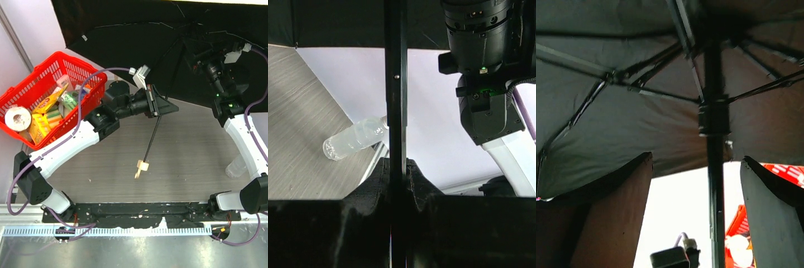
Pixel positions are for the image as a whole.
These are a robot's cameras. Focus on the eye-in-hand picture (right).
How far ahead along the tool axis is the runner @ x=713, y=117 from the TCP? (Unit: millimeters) 32 millimeters.
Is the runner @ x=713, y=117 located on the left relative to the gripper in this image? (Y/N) N.
